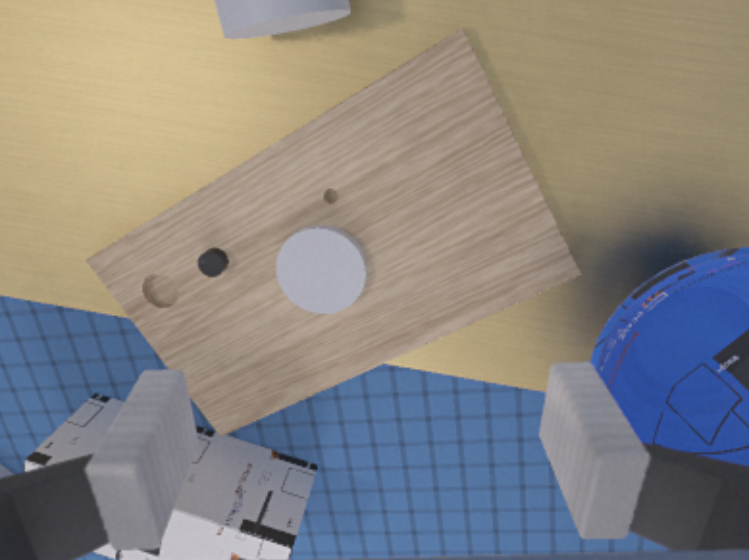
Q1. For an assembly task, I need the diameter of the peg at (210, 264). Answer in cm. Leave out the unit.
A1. 1.3

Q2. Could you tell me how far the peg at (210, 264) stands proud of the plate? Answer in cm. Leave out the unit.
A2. 0.7

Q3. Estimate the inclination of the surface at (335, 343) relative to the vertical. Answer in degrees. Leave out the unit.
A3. 90

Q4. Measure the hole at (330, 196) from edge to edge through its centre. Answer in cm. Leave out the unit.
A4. 0.7

